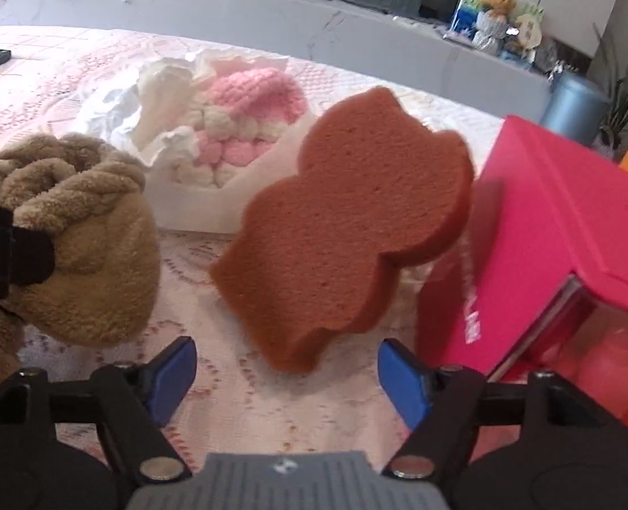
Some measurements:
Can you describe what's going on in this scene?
A gripper with blue-tipped jaws faces a table covered with a patterned, pale pink cloth. On the table are a reddish-brown sponge-like piece with a wavy outline, a fuzzy tan item, something pink and white in crumpled white paper, and a bright pinkish-red box. A grey surface and some small items are visible in the background.
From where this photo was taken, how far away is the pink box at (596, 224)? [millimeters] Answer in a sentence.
The pink box at (596, 224) sits about 114 mm away.
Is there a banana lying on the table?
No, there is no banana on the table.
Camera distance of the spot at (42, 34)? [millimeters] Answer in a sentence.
That's 470 mm.
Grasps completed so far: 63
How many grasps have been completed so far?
63 grasps
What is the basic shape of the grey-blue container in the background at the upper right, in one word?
Cylindrical
